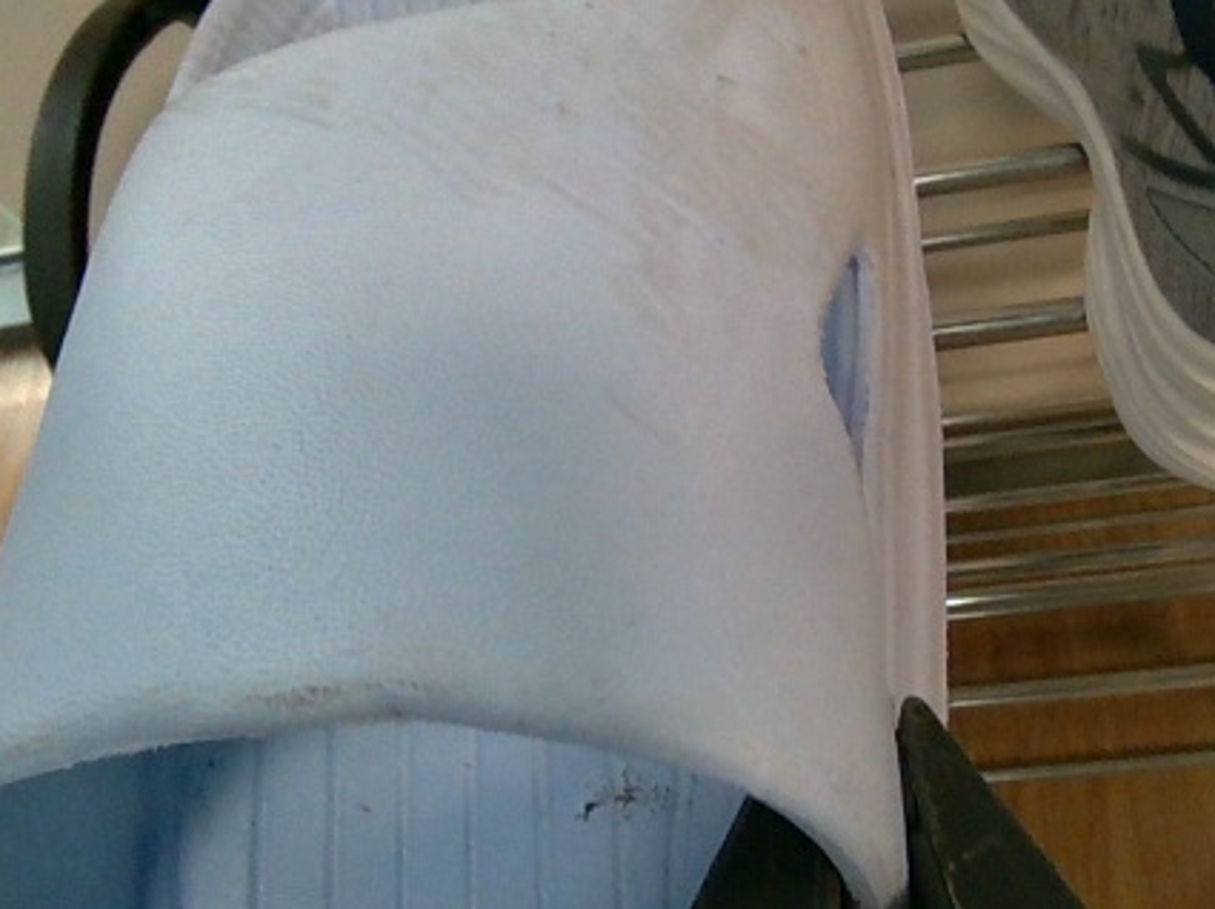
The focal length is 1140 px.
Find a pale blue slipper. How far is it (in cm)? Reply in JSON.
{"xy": [490, 415], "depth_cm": 7.9}
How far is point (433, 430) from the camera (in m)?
0.078
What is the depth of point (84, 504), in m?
0.080
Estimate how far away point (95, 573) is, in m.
0.076
